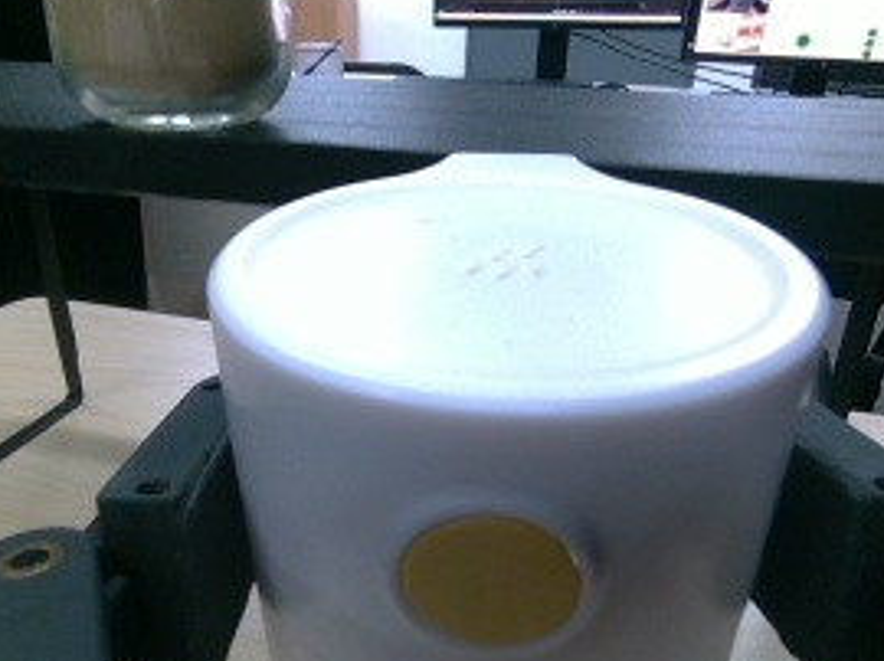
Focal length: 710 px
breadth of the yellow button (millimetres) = 15
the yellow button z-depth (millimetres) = 59
